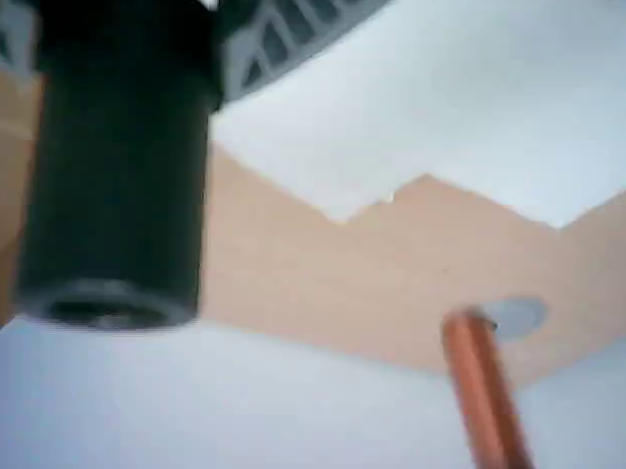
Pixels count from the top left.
What depth would a depth sensor at the camera report for the spot at (43,254) (cm)? Reply in plain English.

8.0 cm.

Quick one: depth of the black sleeve seen at (117,187) (cm)? Reply in plain English.

Depth: 8.3 cm.

If I'm looking through this camera, how far away is the spot at (74,85) (cm)? Reply in plain English.

The camera is 8.8 cm from the spot at (74,85).

What's the range from the camera to the spot at (98,191) (cm)? Reply in plain English.

Close to 8.2 cm.

How far is the spot at (111,279) from me, looking through this camera (cm)? Reply in plain English.

It's 8.0 cm away.

Checking: how far is the spot at (140,110) from my camera right now (cm)? Reply in plain English.

8.8 cm, roughly.

What distance separates the spot at (98,191) from the black sleeve seen at (117,187) (cm)? Reply in plain English.

I'd say 0.3 cm.

